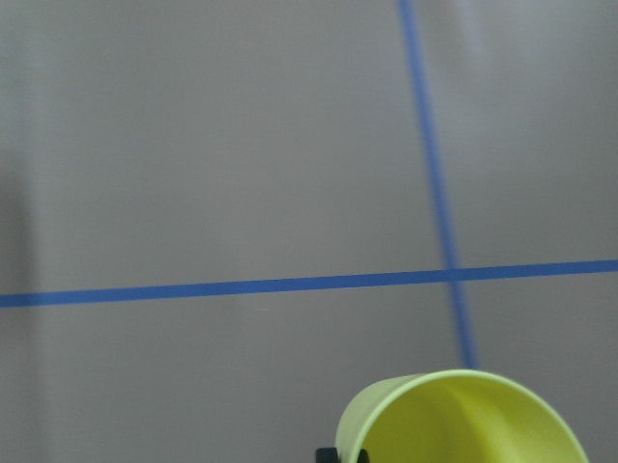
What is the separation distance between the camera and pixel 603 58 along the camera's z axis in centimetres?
42.1

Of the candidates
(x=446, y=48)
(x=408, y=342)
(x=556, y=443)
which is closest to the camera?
(x=556, y=443)

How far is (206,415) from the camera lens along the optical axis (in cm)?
33.7

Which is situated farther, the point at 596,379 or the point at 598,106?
the point at 598,106

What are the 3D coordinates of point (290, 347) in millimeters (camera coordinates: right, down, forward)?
(-15, 89, 351)

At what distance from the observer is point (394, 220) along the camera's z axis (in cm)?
37.7

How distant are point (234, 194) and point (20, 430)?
23.7 centimetres

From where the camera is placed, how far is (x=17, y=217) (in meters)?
0.360

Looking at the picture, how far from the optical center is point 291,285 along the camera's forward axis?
1.186ft

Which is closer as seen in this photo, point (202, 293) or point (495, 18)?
point (202, 293)

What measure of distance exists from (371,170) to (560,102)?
189mm

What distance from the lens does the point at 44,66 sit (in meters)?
0.389

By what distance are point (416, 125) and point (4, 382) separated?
38.9cm

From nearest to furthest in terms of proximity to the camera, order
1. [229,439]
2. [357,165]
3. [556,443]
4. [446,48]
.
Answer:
[556,443] < [229,439] < [357,165] < [446,48]

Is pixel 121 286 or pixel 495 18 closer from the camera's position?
pixel 121 286

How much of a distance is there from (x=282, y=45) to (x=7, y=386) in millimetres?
356

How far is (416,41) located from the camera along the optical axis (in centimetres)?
41.4

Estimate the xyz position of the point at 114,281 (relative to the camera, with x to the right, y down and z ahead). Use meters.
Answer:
(-0.154, 0.037, 0.354)

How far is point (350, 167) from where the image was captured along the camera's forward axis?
1.262ft

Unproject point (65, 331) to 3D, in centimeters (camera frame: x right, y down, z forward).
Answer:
(-18.7, 7.5, 34.4)

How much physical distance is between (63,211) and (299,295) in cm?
20.3

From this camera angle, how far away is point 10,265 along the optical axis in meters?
0.352

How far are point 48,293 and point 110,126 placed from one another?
14.5 centimetres
